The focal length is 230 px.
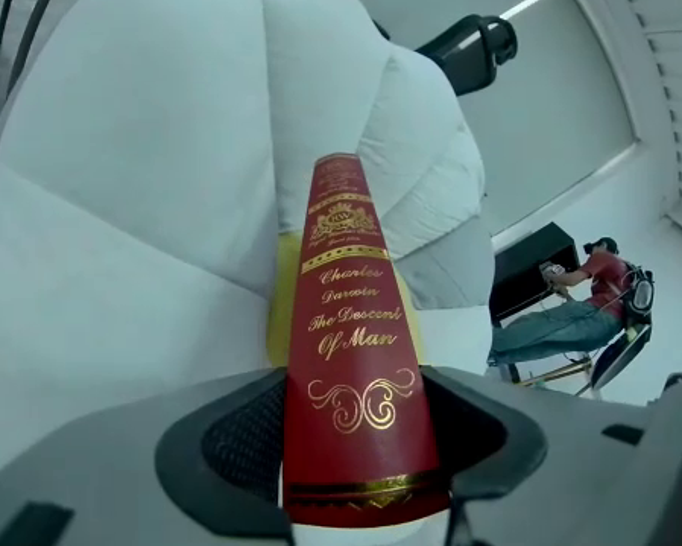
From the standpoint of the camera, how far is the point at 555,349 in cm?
103.0

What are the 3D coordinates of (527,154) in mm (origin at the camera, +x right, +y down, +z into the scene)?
(1735, -1079, 1573)

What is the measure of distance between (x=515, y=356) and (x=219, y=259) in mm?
1723

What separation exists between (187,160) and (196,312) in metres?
0.09

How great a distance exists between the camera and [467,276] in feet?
1.79

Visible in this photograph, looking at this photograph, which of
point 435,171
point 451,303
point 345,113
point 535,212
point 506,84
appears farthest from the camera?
point 535,212

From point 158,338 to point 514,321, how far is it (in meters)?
1.72

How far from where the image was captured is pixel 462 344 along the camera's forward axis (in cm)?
50.8

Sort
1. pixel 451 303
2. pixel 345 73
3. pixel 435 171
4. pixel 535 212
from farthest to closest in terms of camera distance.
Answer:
pixel 535 212 → pixel 451 303 → pixel 435 171 → pixel 345 73

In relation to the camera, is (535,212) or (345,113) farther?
(535,212)

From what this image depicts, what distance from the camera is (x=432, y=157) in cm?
41.6

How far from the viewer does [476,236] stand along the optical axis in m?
0.56

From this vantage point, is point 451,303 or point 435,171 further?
point 451,303

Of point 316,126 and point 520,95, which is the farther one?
point 520,95

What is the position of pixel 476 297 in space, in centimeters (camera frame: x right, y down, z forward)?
(36.8, 7.2, 56.8)

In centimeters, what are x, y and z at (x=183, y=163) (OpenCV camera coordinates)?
(-9.1, -6.0, 10.8)

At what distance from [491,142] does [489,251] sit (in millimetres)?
1778

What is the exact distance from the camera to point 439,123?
14.94 inches

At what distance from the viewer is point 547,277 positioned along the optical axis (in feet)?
4.30

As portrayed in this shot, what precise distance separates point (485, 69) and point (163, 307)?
1.48m

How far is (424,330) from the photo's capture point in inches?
19.94

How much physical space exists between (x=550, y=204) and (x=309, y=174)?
106.28 inches

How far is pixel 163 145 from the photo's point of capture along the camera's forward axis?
0.10 metres
